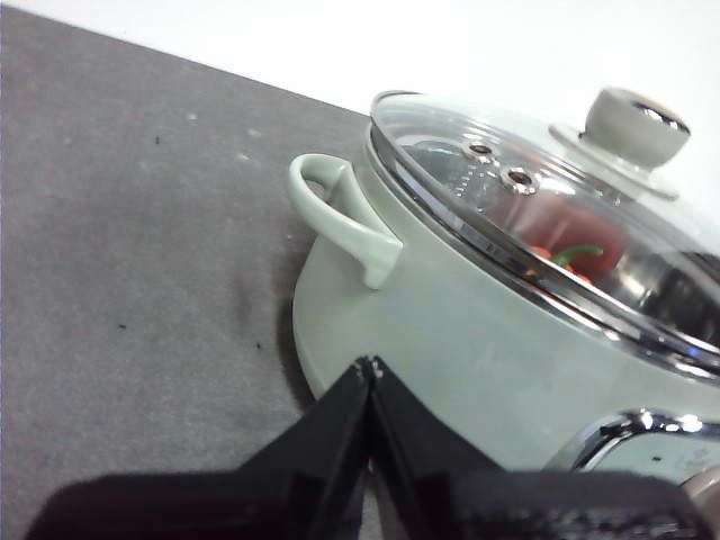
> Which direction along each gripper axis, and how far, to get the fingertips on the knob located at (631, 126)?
right by 11.9 cm / up by 5.1 cm / forward by 12.6 cm
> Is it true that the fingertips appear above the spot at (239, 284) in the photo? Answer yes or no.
no
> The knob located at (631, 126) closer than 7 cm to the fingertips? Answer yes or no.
no
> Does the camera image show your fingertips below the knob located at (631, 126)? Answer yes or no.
yes
